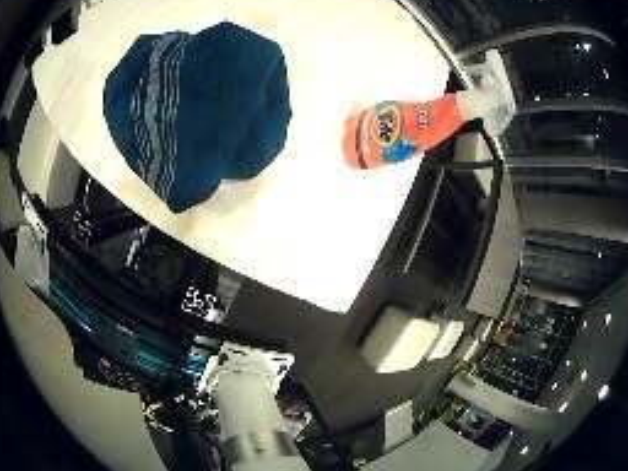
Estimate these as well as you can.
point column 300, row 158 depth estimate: 30.1 centimetres.
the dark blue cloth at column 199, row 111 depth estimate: 15.9 centimetres.
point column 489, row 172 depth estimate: 137.0 centimetres.
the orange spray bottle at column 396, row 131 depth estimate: 20.6 centimetres.
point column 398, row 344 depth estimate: 124.0 centimetres.
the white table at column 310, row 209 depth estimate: 32.7 centimetres.
